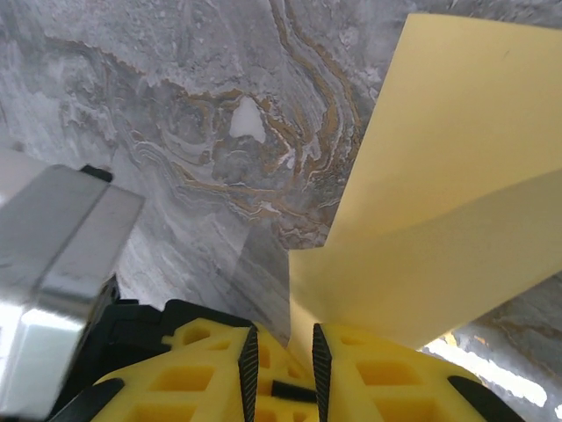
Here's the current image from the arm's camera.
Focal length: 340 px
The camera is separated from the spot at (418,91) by 0.099 m.
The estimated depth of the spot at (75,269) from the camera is 0.065 m.
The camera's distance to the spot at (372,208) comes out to 0.113 m.
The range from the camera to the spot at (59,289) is 0.064 m.
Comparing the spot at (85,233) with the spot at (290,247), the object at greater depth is the spot at (290,247).
